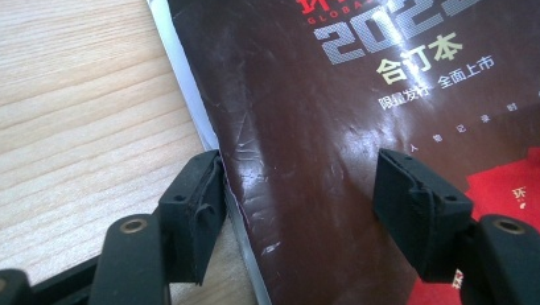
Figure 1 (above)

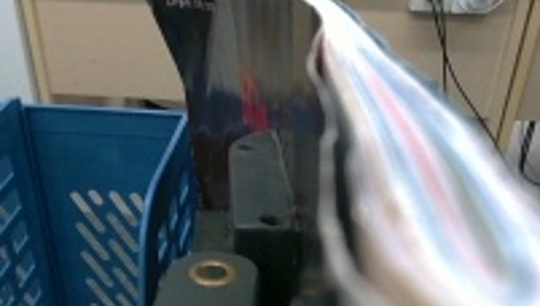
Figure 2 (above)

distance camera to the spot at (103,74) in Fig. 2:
1458 mm
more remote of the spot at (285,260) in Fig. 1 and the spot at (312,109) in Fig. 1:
the spot at (312,109) in Fig. 1
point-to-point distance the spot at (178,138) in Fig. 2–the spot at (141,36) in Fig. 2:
1227 mm
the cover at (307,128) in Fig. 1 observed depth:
106 mm
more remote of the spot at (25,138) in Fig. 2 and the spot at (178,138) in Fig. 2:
the spot at (25,138) in Fig. 2
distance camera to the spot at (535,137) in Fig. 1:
109 mm
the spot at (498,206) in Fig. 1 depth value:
100 mm
